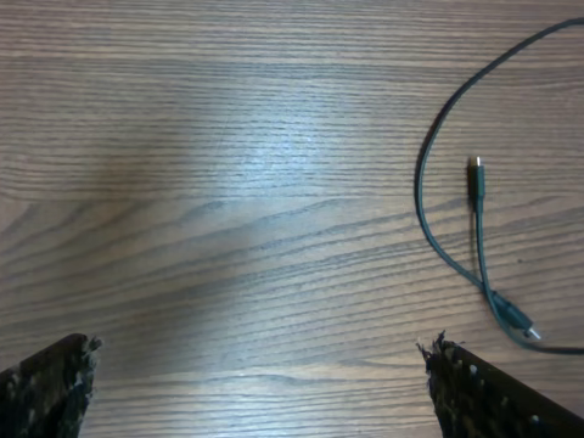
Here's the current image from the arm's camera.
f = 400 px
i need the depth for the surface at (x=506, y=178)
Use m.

Close to 0.309 m.

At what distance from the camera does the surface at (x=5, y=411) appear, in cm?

Somewhere near 6.2 cm.

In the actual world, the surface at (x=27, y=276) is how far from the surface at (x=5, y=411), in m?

Around 0.218 m.

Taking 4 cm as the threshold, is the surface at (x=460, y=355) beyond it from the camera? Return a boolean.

true

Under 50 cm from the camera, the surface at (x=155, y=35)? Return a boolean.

true

